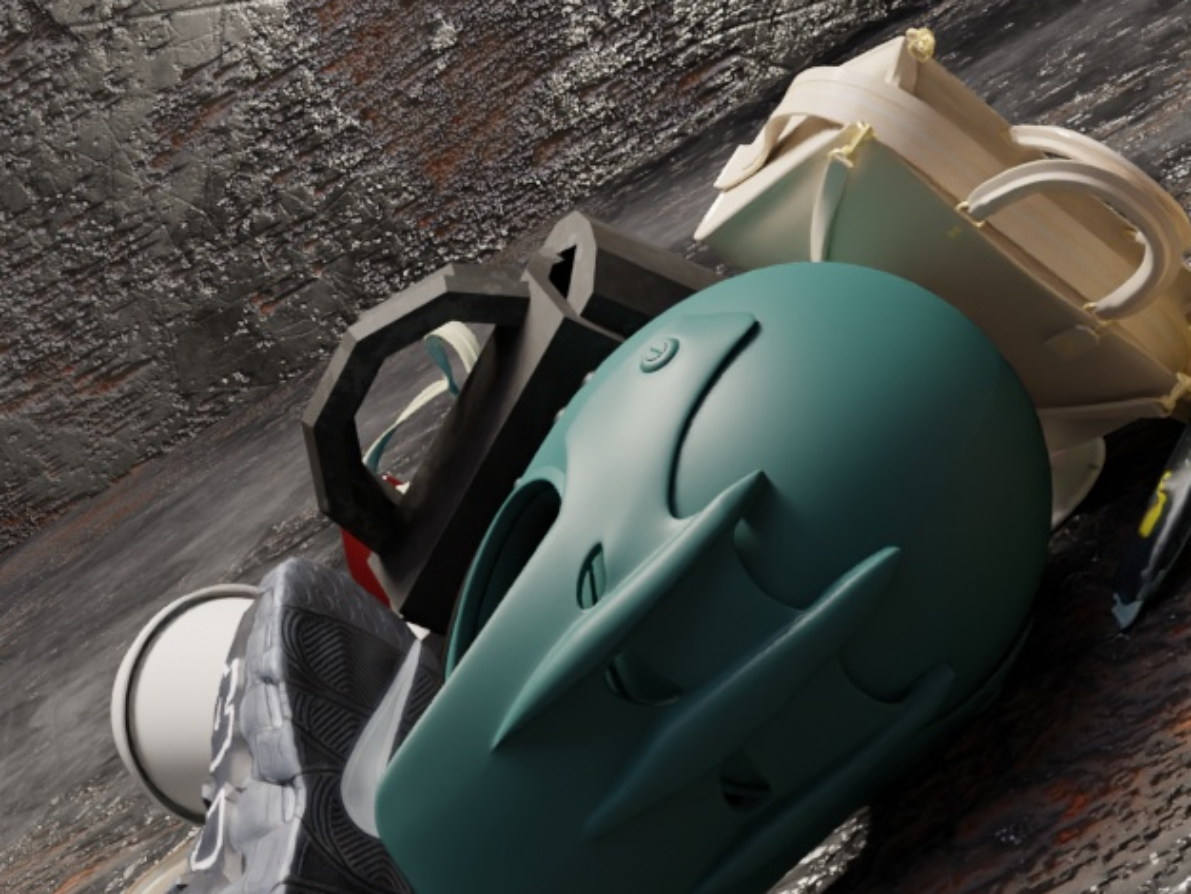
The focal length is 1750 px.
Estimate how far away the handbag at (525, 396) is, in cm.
76.0
